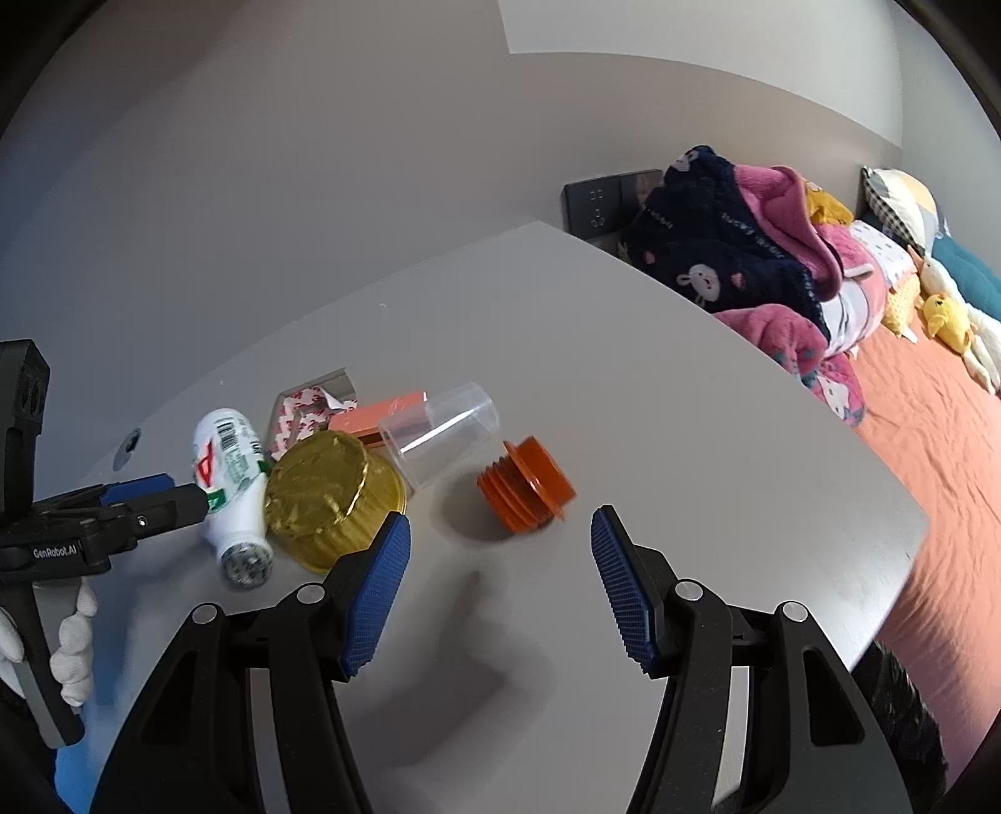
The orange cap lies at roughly 16.0 cm from the camera.
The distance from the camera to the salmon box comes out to 22.4 cm.
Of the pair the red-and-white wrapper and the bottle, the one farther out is the red-and-white wrapper.
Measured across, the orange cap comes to 3.3 cm.
